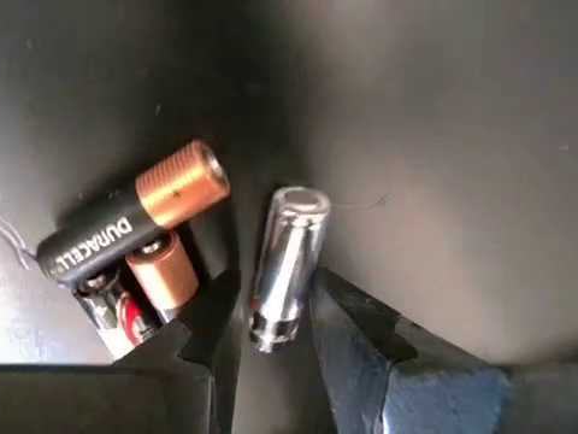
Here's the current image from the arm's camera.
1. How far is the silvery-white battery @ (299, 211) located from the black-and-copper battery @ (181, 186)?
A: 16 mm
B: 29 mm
B
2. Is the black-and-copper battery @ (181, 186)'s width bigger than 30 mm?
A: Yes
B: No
B
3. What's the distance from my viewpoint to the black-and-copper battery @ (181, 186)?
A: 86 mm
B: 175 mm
A
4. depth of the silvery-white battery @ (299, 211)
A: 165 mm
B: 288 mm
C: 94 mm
C
